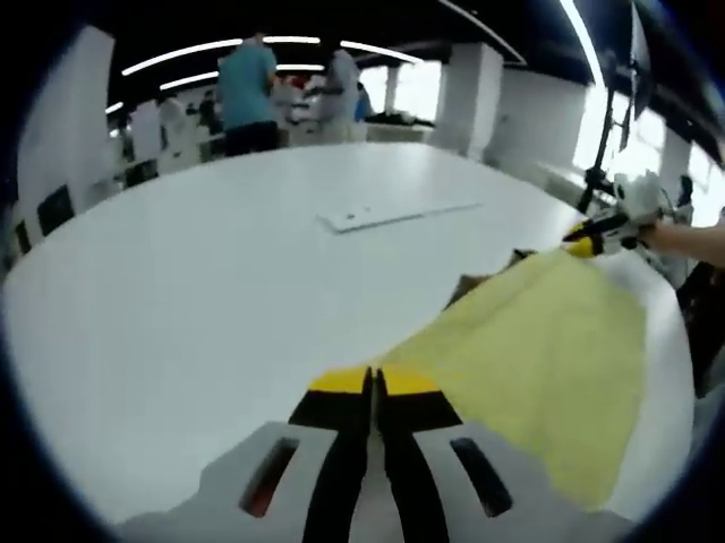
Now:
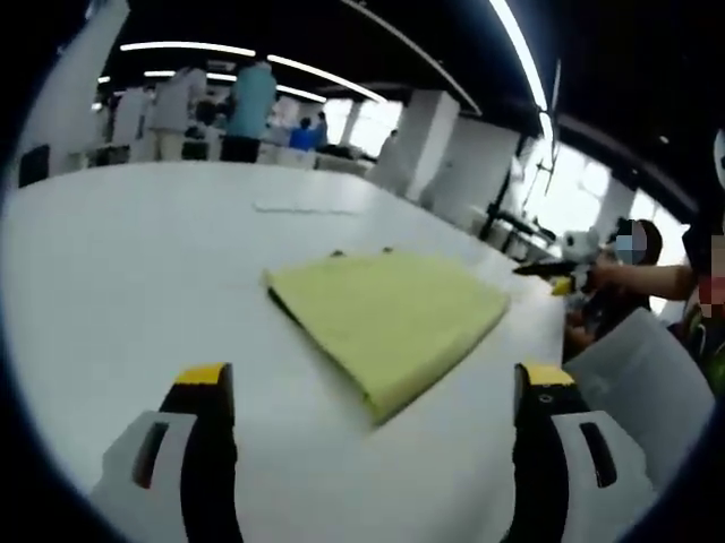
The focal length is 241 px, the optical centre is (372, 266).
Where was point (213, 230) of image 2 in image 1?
[261, 314]
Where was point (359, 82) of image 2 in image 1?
[391, 46]
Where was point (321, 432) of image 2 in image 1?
out of view
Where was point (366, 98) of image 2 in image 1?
[402, 62]
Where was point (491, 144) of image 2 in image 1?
[543, 94]
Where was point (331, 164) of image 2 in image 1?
[386, 133]
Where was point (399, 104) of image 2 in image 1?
[437, 63]
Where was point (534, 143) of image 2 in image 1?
[585, 90]
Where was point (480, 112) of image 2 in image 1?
[525, 61]
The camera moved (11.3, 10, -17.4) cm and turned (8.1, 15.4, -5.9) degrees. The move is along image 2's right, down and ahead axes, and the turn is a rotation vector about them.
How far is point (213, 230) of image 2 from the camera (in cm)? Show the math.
Same point in image 1: (261, 314)
Lens distortion: too large to triangulate
Estimated depth ≈ 30.3 cm
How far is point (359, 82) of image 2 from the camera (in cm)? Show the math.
Same point in image 1: (391, 46)
Lens distortion: too large to triangulate
Estimated depth ≈ 423.0 cm
